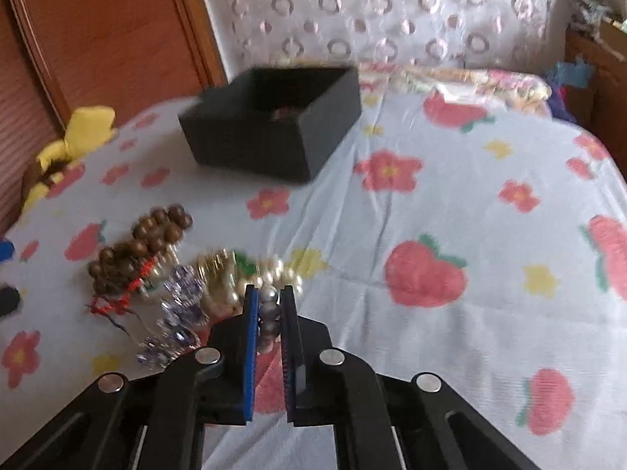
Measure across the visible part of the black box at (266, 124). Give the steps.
Real size ~ 15.8 cm
Edge pixels: (181, 126), (353, 123)
Apparent size = sqrt((353 - 181)**2 + (126 - 123)**2) = 172 px
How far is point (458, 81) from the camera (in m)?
0.958
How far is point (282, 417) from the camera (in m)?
0.122
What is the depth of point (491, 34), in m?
1.280
